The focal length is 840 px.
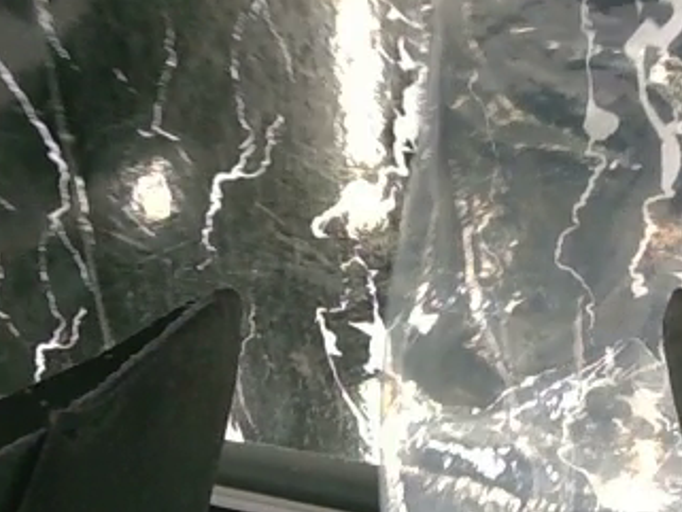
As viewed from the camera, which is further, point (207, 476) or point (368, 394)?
point (368, 394)

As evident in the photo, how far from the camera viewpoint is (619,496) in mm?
203

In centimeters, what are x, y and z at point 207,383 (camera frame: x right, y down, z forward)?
(-2.1, 2.0, 13.7)

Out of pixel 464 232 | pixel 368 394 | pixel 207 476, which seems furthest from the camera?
pixel 368 394

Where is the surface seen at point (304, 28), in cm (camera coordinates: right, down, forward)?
(-0.7, -4.8, 17.4)

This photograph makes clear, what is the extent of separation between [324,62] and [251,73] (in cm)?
1.8

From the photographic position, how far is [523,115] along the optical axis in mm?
165

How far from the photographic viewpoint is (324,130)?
184 mm

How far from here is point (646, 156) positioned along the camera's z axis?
16.0 centimetres

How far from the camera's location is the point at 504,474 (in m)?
0.213

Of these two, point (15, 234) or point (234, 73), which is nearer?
point (234, 73)

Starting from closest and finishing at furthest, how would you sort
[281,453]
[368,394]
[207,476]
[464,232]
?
1. [207,476]
2. [464,232]
3. [368,394]
4. [281,453]

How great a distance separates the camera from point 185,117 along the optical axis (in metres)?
0.196

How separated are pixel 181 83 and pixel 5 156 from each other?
0.058m

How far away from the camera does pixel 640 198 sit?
16.4 centimetres

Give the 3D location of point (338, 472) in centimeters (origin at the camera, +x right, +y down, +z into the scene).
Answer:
(0.0, 5.9, 23.4)

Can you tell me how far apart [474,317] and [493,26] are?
0.225 feet

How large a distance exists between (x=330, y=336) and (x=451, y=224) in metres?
0.047

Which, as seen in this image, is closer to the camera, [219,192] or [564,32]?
[564,32]

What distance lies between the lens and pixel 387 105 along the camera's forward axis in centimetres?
17.5

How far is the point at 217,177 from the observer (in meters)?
0.200

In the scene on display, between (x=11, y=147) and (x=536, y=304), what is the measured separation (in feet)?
0.445

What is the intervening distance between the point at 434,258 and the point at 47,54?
10.2cm
